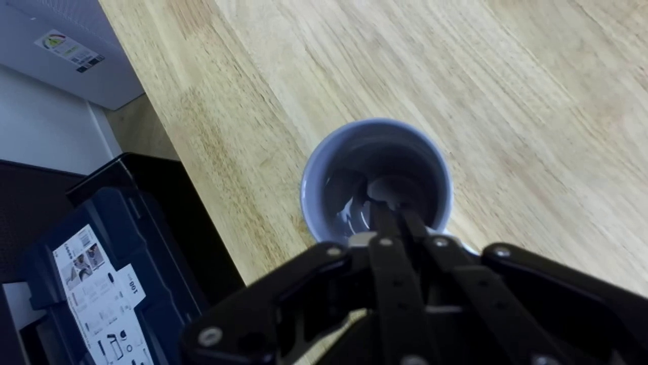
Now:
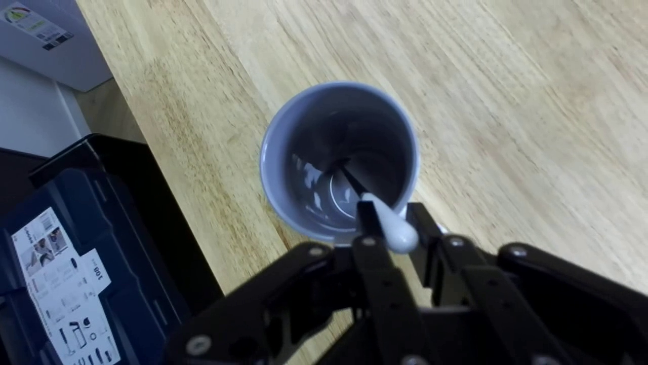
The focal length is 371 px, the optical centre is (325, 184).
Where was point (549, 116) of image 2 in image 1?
[575, 137]
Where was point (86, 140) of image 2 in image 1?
[119, 159]
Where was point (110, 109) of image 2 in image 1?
[138, 126]
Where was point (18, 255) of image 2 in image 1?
[59, 270]
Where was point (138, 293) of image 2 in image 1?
[172, 307]
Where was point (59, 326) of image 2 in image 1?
[98, 338]
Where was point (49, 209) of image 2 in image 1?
[87, 226]
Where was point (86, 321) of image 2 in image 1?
[122, 334]
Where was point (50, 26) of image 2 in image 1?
[84, 50]
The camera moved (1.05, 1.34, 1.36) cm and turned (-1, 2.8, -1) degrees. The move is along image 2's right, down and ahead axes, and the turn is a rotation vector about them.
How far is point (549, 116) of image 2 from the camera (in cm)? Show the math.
Match in image 1: (575, 137)
Lens distortion: small
Without the rotation = (575, 137) rotated by (1, -2.8, 1) degrees = (551, 136)
Parallax in y = 136 - 116 = 20 px
Pixels from centre = 136 - 184 = -48 px
Depth = (focal length * move down - pixels from centre * move ahead) / parallax = (371 * 1.34 - (-48) * 1.36) / 20 = (497.14 - (-65.28)) / 20 = 562.42 / 20 = 28.1 cm
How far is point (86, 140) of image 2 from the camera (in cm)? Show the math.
Match in image 1: (119, 159)
Lens distortion: small
Without the rotation = (119, 159) rotated by (1, -2.8, 1) degrees = (95, 148)
Parallax in x = 95 - 86 = 9 px, too small to triangulate
Depth ≈ 73.3 cm
